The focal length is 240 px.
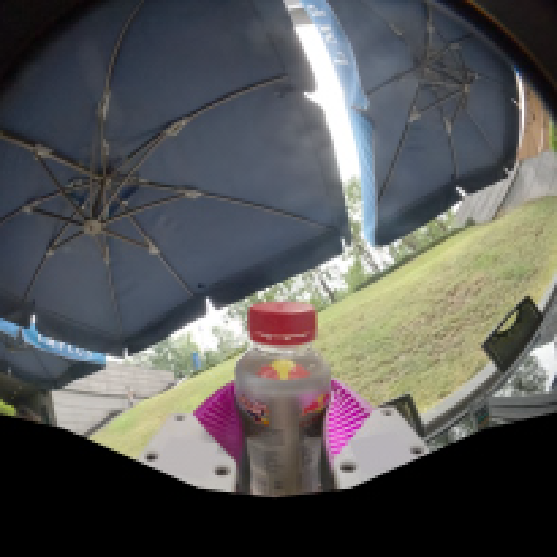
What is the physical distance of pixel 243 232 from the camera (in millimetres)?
1665

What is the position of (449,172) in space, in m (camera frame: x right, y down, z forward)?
(1.700, -1.056, 1.698)

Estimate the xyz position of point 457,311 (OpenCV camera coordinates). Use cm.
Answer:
(281.9, 49.7, 290.1)

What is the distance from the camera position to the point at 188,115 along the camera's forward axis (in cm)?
86.2

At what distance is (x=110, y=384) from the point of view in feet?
15.626

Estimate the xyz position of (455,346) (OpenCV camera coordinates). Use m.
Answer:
(2.338, 0.882, 2.377)

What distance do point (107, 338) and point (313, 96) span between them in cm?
269.1

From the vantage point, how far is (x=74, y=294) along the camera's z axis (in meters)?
1.461

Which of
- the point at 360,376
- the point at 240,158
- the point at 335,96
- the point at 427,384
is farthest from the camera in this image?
the point at 360,376

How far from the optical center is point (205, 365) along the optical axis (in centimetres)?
513.0

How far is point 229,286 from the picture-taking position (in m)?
1.926

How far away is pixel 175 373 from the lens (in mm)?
5047

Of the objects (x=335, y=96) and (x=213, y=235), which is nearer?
(x=335, y=96)

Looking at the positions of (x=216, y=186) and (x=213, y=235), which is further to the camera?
(x=213, y=235)

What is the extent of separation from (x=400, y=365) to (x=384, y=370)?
24.0 centimetres

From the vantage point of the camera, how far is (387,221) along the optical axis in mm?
1840

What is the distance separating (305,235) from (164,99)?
1383 millimetres

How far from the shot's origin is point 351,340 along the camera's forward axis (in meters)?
3.865

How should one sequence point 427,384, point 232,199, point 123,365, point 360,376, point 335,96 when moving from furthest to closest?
point 123,365
point 360,376
point 427,384
point 232,199
point 335,96

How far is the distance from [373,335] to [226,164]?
347.0 cm

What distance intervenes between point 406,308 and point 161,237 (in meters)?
3.932

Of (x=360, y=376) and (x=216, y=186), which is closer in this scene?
(x=216, y=186)

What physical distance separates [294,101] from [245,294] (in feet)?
4.604
